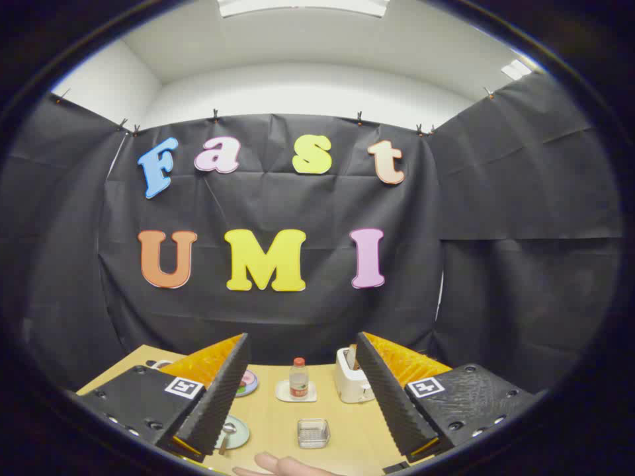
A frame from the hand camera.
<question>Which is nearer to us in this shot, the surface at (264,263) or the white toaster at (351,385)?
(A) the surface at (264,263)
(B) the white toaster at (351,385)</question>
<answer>(B) the white toaster at (351,385)</answer>
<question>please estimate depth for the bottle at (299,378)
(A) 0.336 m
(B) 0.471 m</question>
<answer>(B) 0.471 m</answer>
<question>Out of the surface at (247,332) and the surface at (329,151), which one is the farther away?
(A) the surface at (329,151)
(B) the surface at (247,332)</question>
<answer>(A) the surface at (329,151)</answer>
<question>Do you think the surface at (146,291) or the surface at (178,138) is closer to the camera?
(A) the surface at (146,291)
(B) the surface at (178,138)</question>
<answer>(A) the surface at (146,291)</answer>
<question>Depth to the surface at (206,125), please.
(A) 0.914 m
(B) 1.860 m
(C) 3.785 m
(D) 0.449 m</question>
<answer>(A) 0.914 m</answer>
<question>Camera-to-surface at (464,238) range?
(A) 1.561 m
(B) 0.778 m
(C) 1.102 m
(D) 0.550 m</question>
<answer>(B) 0.778 m</answer>
